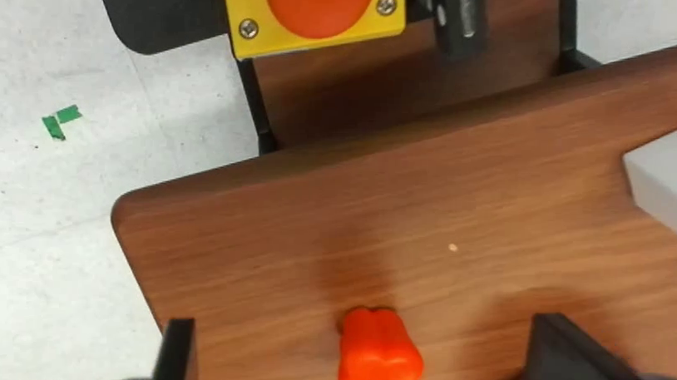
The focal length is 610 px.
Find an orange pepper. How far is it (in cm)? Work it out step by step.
Pixel: (382, 362)
Endpoints: (341, 356), (422, 361)
Size in pixels = √((422 - 341)² + (361 - 356)²) = 81 px
Physical size ≈ 4.8 cm
Distance from the camera = focal length · physical size / size in pixels = 610 · 4.8 / 81 = 36.1 cm
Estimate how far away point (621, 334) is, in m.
0.39
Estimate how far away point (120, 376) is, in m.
1.44
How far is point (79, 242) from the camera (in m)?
1.22
